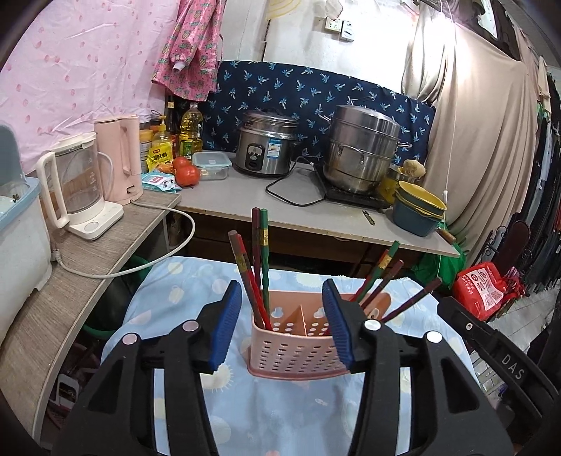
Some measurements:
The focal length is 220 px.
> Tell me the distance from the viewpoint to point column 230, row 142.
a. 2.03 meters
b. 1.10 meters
b
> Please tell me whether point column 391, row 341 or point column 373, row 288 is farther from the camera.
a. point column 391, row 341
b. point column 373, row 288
b
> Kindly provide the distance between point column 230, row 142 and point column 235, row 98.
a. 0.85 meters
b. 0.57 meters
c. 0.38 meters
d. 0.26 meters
d
